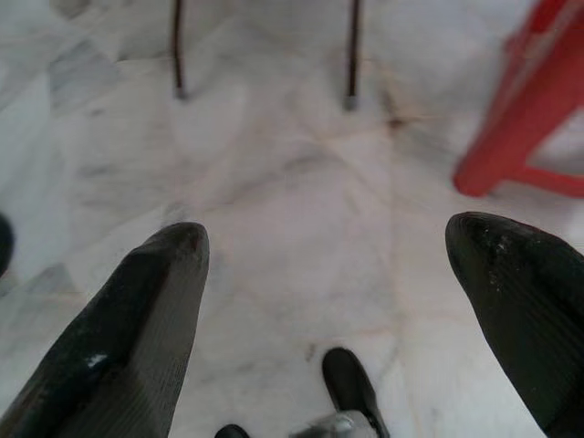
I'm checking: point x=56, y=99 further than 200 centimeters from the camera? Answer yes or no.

no

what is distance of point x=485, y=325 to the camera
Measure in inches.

Around 3.4 inches.

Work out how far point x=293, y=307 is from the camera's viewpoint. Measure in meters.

Approximately 0.681 meters.

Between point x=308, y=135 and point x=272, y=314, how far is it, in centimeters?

Estimated: 37.6 centimeters.

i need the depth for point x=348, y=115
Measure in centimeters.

It's roughly 78.3 centimeters from the lens.

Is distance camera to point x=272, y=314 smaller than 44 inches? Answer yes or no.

yes

